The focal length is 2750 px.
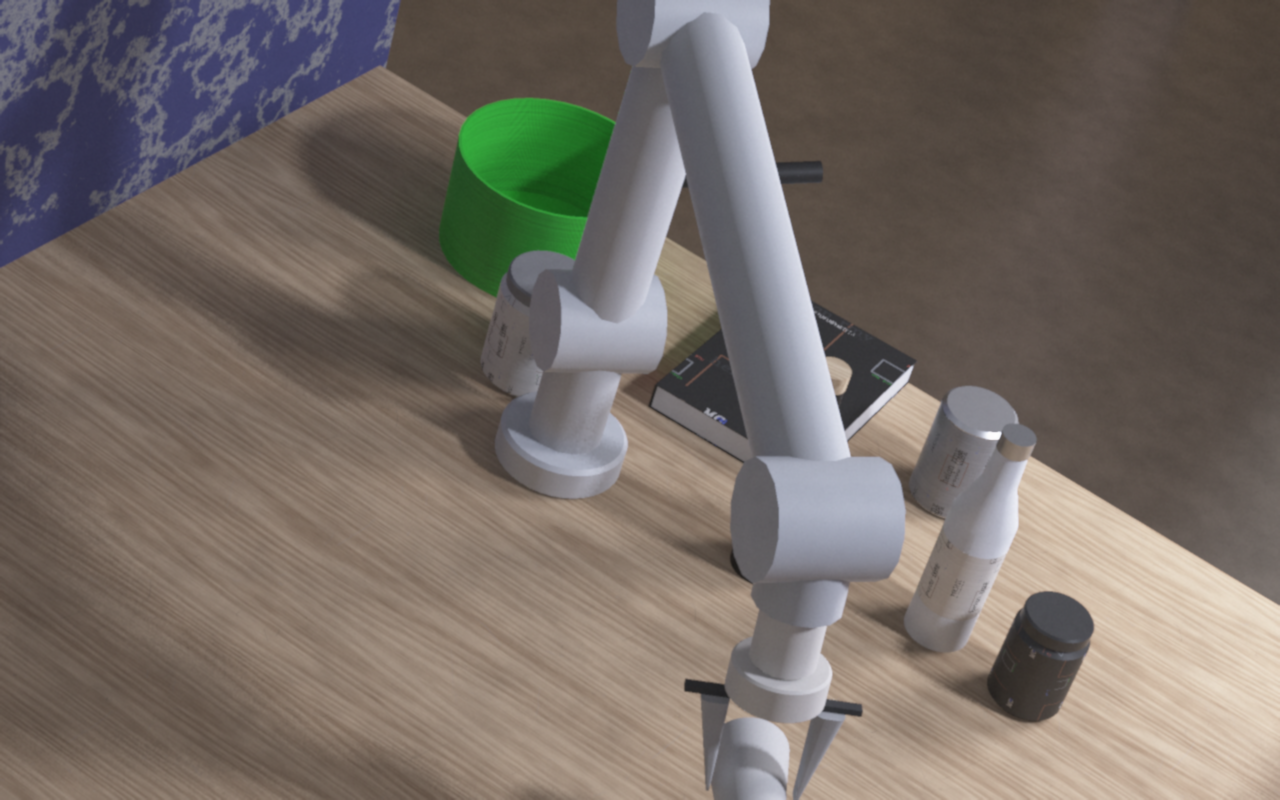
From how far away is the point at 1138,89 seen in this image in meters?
4.664

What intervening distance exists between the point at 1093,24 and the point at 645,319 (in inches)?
102.96

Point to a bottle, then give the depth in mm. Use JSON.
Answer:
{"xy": [970, 548], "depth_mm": 2358}

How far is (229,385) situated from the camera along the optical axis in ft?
8.125

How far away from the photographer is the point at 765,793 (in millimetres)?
2042

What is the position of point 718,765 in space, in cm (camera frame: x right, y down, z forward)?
(6.0, 27.7, 208.3)

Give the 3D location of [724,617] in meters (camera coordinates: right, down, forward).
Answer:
(0.074, 0.190, 2.398)

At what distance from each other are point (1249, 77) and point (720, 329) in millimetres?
2387

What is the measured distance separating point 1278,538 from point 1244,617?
124.9cm

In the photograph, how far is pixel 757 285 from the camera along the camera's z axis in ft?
6.656

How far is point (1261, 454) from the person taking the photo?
3.928 meters

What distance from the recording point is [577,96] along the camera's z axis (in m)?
4.217

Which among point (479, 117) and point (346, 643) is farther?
point (479, 117)

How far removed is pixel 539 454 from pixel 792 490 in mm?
574

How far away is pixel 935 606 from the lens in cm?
240.5

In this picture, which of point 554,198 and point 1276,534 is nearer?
point 554,198

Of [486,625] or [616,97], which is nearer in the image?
[486,625]

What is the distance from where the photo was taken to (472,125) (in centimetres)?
270.9
